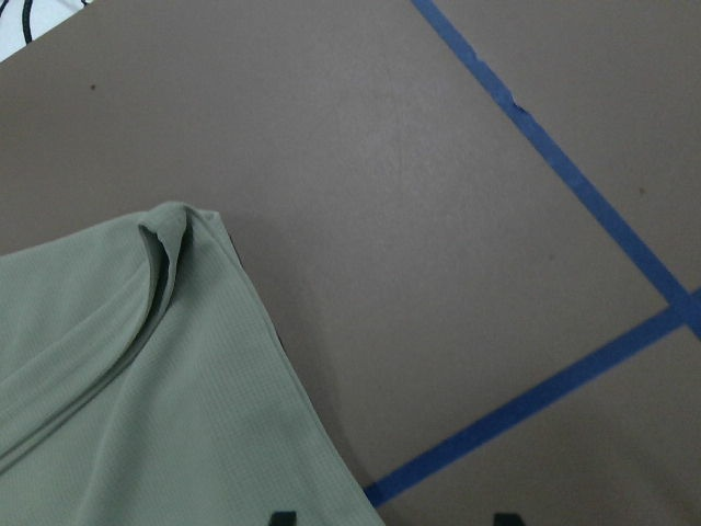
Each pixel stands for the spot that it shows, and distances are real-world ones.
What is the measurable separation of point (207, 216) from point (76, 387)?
120 mm

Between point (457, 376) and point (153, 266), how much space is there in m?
0.173

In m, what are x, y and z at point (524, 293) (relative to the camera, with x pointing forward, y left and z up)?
(0.247, -0.084, -0.015)

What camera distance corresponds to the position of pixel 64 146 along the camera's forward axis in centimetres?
34.6

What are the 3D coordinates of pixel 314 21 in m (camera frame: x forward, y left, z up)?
(0.331, 0.024, 0.157)

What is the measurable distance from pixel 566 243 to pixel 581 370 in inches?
2.42

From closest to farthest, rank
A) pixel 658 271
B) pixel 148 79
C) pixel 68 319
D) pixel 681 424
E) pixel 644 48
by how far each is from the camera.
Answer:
pixel 681 424 < pixel 658 271 < pixel 644 48 < pixel 68 319 < pixel 148 79

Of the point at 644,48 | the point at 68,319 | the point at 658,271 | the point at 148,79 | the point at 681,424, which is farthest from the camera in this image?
the point at 148,79

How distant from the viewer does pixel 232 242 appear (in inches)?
11.51

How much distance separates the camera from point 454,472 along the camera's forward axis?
0.229 m

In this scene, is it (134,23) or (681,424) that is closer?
(681,424)

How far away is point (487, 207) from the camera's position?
264mm

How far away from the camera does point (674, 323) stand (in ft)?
0.747

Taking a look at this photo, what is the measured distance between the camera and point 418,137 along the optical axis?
28.7cm

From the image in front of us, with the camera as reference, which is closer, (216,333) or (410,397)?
(410,397)

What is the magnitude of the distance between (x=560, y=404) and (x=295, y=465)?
127mm

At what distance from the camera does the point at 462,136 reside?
11.05 inches

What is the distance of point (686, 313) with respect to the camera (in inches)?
8.96

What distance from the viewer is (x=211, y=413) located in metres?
0.262

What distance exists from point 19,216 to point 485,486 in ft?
1.077

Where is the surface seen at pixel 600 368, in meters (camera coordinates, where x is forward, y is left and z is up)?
(0.229, -0.112, -0.049)

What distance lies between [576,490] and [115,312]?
25.6cm
